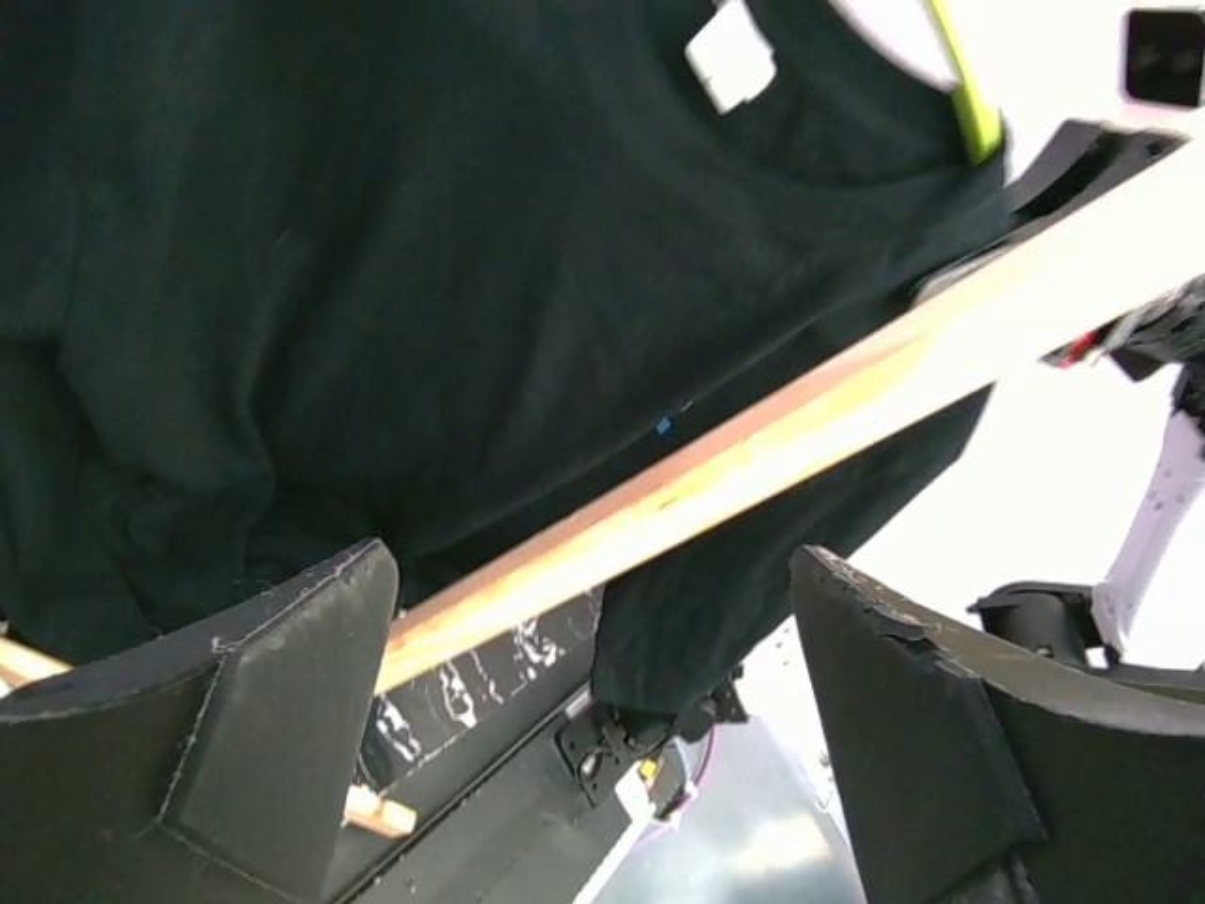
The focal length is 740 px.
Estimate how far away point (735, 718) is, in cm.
63.3
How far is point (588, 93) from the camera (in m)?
0.264
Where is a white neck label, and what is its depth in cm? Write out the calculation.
Location: (725, 53)
Opposite edges: (697, 75), (762, 36)
Apparent size = sqrt((762 - 697)^2 + (75 - 36)^2) = 76 px
Actual size: about 2.6 cm
Distance from the camera = focal length * actual size / apparent size = 740 * 2.6 / 76 = 25.3 cm
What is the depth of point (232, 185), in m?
0.286
